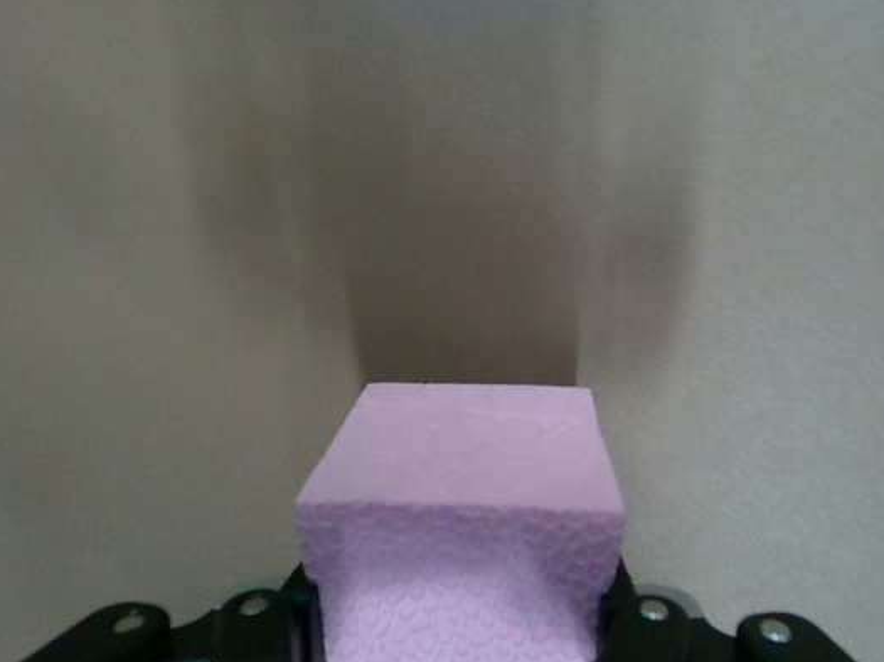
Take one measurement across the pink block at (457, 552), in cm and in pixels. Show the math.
True size ≈ 5.7 cm
Edges: (303, 552), (618, 552)
Apparent size = 618 − 303 = 315 px
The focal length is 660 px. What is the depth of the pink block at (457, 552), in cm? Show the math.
Distance = focal length × true size ÷ apparent size = 660 × 5.7 ÷ 315 = 11.9 cm
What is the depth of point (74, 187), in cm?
20.7
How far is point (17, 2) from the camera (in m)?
0.20
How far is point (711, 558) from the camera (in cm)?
20.0
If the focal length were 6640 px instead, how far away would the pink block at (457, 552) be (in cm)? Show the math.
Distance = focal length × true size ÷ apparent size = 6640 × 5.7 ÷ 315 = 120.2 cm
